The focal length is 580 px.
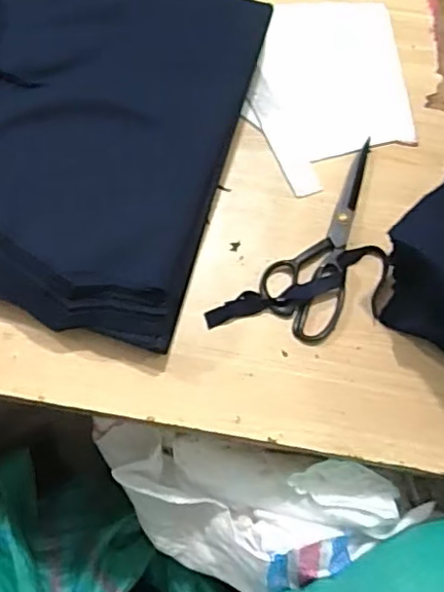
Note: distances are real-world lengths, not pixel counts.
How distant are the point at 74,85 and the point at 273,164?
230 millimetres

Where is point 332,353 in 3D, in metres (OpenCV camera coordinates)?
(0.101, 0.048, 0.589)

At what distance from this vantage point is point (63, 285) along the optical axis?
502 mm

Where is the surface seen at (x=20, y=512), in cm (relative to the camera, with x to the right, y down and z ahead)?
(-31.6, 32.5, 93.0)

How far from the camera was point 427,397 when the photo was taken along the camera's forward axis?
0.590 meters

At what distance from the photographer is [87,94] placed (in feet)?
1.773

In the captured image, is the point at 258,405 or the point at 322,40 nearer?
the point at 258,405

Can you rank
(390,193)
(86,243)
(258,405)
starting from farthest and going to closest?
(390,193)
(258,405)
(86,243)

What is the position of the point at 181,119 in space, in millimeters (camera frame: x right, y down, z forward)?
(-41, -176, 555)

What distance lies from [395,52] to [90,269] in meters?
0.452

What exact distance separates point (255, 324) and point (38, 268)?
0.706ft

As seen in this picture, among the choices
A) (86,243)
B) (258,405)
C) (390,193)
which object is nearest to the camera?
(86,243)

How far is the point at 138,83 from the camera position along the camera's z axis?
552 millimetres

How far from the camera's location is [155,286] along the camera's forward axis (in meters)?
0.508

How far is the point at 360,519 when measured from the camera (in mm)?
629

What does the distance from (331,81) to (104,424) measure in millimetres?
485

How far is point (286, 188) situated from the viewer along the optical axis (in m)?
0.625

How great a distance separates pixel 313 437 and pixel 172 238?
219 mm

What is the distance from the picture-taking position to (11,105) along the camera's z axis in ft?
1.738

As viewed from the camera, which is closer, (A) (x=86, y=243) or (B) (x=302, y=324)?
(A) (x=86, y=243)

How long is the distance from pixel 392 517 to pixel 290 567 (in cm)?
12.1

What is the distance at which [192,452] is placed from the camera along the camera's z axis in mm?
662

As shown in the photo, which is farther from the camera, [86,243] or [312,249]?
[312,249]
